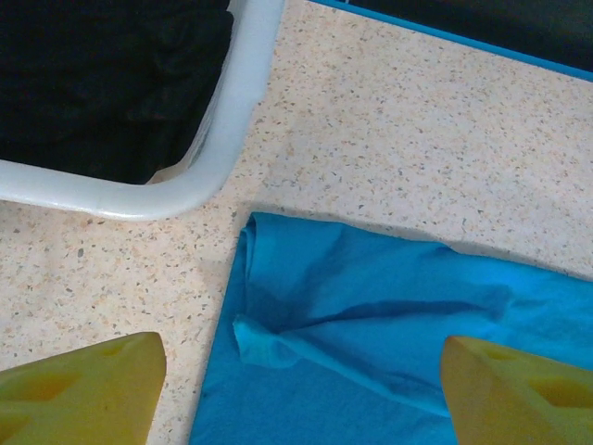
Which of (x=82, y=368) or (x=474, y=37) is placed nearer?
(x=82, y=368)

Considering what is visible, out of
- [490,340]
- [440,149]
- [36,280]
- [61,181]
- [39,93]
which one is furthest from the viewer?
[440,149]

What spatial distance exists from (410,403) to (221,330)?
0.424ft

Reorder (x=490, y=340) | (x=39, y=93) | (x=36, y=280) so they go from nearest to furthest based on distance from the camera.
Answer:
(x=39, y=93) → (x=36, y=280) → (x=490, y=340)

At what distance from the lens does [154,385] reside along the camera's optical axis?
89 millimetres

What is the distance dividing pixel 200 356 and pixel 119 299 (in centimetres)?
5.9

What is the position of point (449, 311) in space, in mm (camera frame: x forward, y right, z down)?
(249, 107, 62)

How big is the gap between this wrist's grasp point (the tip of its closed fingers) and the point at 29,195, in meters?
0.10

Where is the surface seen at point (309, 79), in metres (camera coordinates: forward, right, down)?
(0.288, 0.011, -0.114)

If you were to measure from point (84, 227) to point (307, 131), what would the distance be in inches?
6.50

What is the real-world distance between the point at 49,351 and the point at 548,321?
1.086 ft

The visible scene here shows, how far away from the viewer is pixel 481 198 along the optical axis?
11.43 inches

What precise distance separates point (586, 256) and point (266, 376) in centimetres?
27.9

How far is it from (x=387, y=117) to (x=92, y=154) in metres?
0.22

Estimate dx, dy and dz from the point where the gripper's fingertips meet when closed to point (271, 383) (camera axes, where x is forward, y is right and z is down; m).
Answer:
(0.123, -0.016, 0.063)

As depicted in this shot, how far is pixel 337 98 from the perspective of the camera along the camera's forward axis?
289 millimetres

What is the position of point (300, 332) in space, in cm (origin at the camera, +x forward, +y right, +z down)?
(22.1, 0.3, 6.8)

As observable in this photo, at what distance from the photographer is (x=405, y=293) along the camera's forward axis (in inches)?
9.77

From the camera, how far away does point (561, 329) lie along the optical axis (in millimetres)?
265

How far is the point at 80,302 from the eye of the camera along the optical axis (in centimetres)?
20.8

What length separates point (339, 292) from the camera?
0.24m

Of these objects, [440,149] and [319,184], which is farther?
[440,149]

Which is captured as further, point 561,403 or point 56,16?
point 56,16

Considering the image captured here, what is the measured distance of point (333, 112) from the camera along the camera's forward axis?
284 millimetres

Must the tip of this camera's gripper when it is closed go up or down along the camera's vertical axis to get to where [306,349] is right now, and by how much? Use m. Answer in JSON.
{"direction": "down", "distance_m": 0.041}

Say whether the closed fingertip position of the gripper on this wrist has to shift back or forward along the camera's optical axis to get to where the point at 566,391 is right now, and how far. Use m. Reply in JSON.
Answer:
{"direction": "back", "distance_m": 0.024}

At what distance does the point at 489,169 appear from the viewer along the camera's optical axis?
0.30 m
